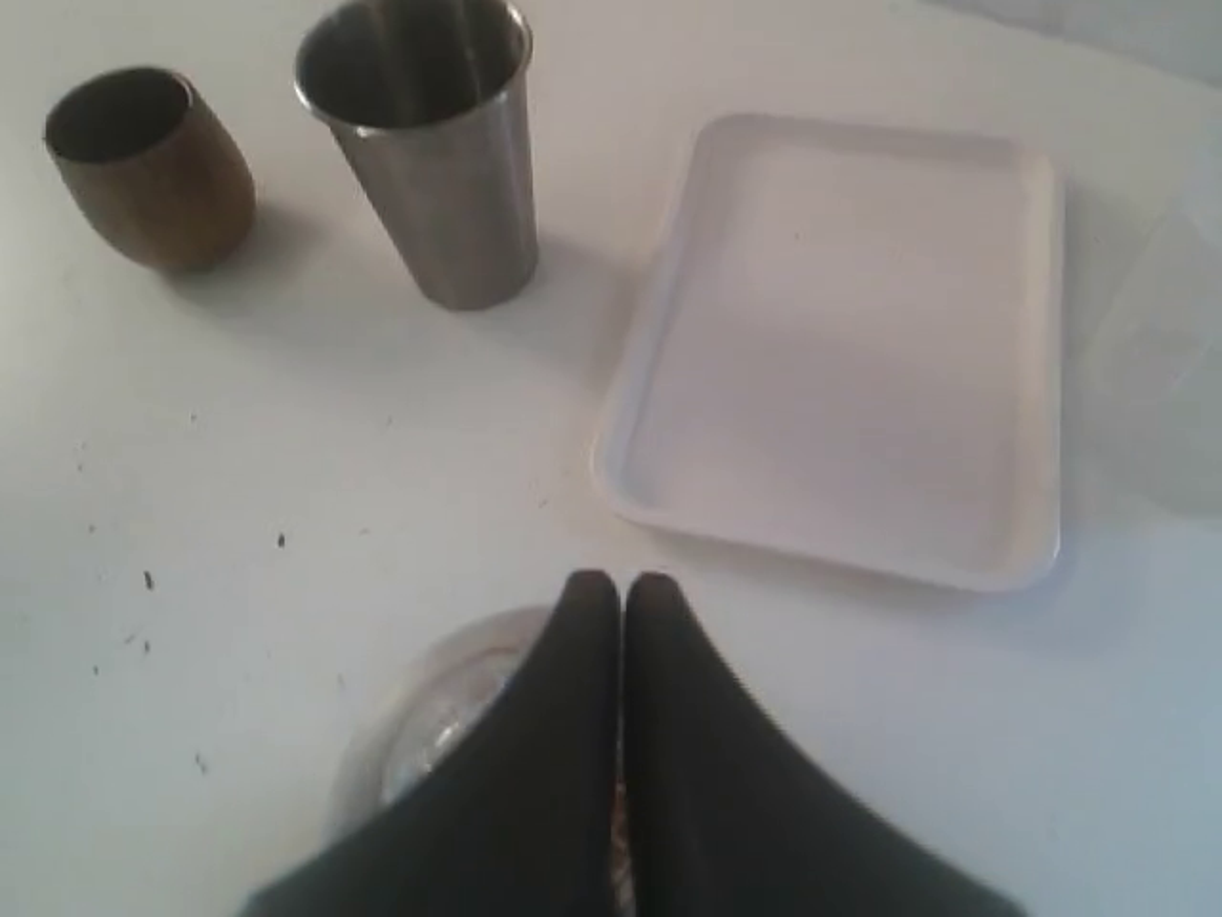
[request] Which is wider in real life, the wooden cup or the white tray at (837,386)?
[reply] the white tray
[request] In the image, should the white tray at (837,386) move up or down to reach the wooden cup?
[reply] up
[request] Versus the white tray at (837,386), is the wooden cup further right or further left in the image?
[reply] left
